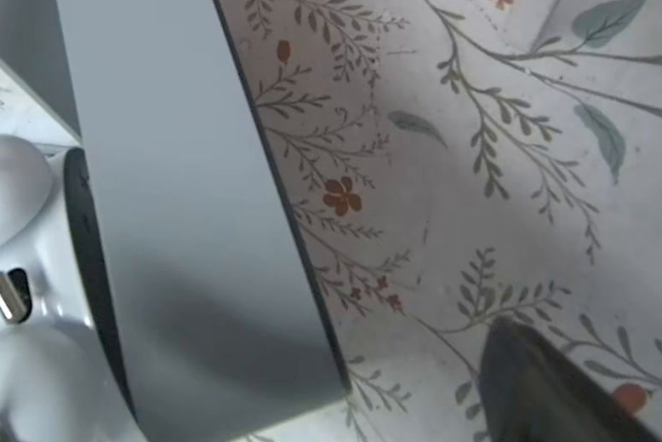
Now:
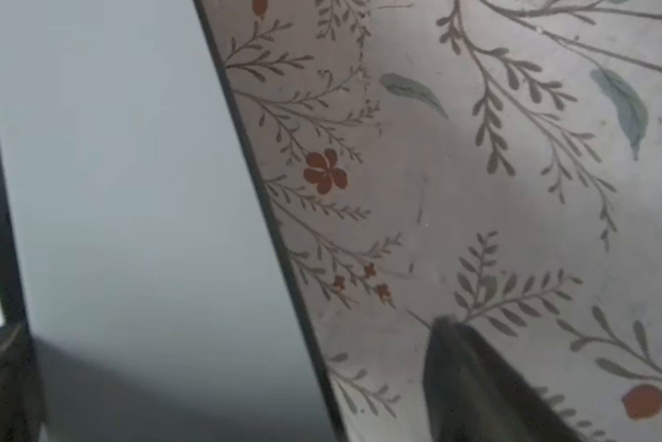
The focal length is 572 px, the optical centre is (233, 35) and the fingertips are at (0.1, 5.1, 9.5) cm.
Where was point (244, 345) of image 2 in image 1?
[273, 315]
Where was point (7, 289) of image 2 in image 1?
[90, 267]
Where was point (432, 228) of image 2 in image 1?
[437, 245]
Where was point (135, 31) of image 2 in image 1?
[185, 70]
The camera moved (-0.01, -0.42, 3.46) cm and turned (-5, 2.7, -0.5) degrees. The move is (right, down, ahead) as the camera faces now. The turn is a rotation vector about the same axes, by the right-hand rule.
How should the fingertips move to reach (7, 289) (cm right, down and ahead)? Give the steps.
Same point in image 1: (90, 267)
Lens distortion: small
Corrected for the turn = (90, 267) rotated by (5, -2.7, 0.5) degrees = (64, 212)
Parallax in y = 212 - 289 = -77 px
Pixels from centre = 212 - 35 = 177 px
Depth = (focal length · move down - pixels from centre · move ahead) / parallax = (572 · (-0.42) - 177 · 3.46) / (-77) = (-240.24 - 612.42) / (-77) = -852.66 / (-77) = 11.1 cm
Right of the camera ≈ -4.4 cm
Down from the camera ≈ 4.6 cm
From the fingertips = (right, down, depth) - fingertips = (-4.4, 4.6, 11.1) - (0.1, 5.1, 9.5) = (-4.5, -0.5, 1.6) cm
Between the fingers? no
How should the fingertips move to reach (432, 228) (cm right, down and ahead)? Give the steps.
Same point in image 1: (437, 245)
Lens distortion: small, but non-square pixels can throw off triangulation
Estimated depth ≈ 18.3 cm
Right of the camera ≈ 6.4 cm
Down from the camera ≈ 5.8 cm
From the fingertips = (right, down, depth) - fingertips = (6.4, 5.8, 18.3) - (0.1, 5.1, 9.5) = (6.3, 0.7, 8.8) cm
Between the fingers? no
